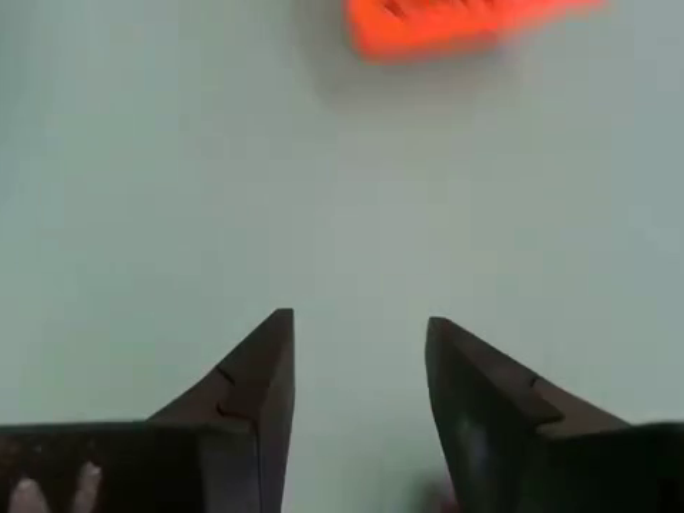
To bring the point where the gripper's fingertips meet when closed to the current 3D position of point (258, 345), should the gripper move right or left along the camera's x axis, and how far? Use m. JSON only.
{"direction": "left", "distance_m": 0.021}

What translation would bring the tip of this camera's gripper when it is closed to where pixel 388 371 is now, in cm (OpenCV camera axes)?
(1.8, 4.0, 12.7)

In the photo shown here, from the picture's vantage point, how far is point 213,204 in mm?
226

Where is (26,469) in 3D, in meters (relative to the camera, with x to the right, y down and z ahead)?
(-0.025, 0.017, 0.035)

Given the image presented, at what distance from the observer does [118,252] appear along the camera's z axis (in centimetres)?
21.6

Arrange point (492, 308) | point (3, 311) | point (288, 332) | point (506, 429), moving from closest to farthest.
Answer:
point (506, 429) < point (288, 332) < point (3, 311) < point (492, 308)

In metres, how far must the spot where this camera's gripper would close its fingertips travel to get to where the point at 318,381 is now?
0.13

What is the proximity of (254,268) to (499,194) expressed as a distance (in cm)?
13.7

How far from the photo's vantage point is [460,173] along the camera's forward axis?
24.9 cm

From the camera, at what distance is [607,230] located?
0.26m

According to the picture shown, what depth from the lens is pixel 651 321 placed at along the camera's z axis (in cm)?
26.4

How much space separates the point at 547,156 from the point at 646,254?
80 mm

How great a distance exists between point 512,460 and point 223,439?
42 millimetres

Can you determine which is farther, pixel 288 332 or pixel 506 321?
pixel 506 321

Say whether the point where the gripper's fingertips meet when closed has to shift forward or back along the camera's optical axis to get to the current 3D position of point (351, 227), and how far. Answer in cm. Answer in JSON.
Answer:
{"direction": "forward", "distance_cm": 12.8}

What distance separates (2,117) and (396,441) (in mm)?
250

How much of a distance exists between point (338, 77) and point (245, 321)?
0.14m

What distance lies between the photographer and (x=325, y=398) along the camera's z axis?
9.05 inches

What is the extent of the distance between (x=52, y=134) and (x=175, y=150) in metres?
0.06

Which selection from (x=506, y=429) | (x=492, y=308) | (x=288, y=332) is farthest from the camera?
(x=492, y=308)

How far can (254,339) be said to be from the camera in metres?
0.09

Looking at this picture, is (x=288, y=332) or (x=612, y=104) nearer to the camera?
(x=288, y=332)

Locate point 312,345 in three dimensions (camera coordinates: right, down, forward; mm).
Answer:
(-15, 45, 230)

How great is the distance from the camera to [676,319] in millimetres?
266

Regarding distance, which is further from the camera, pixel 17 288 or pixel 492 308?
pixel 492 308

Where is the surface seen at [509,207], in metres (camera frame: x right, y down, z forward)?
(0.090, -0.027, 0.253)

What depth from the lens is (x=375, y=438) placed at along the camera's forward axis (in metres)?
0.23
